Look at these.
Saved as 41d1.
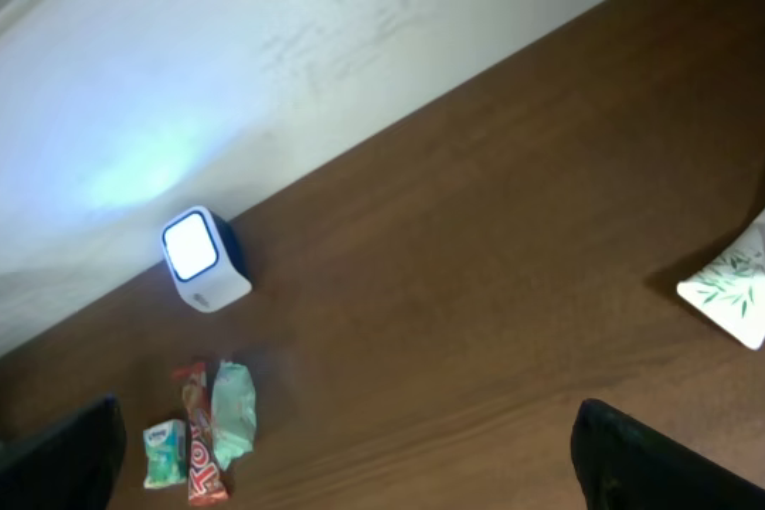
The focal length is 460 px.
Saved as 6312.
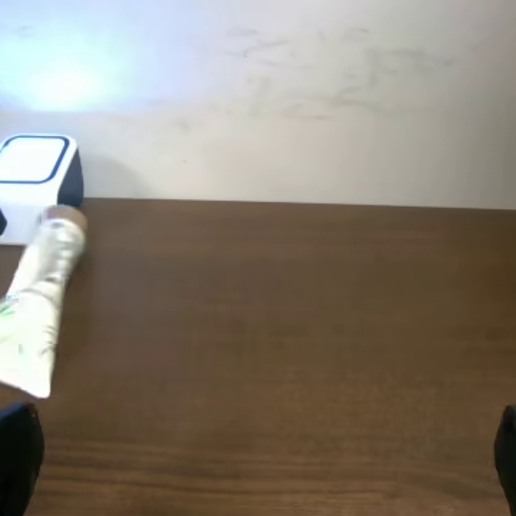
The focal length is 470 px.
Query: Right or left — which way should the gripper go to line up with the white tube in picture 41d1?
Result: right
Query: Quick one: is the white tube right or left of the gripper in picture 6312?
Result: left
